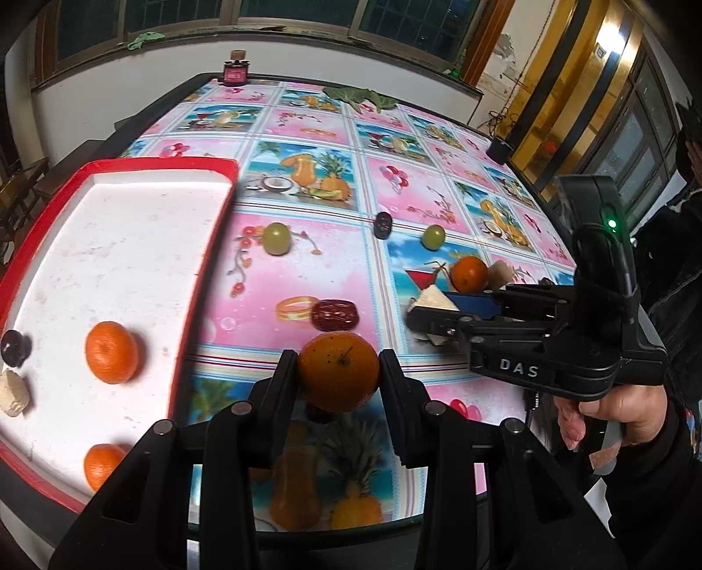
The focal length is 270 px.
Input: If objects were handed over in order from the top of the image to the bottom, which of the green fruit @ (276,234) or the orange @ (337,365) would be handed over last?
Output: the orange
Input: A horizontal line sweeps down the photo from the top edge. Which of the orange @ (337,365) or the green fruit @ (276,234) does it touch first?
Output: the green fruit
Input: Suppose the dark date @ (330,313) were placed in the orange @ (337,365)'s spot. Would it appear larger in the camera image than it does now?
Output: yes
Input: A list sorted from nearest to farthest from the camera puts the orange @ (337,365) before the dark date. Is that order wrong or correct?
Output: correct
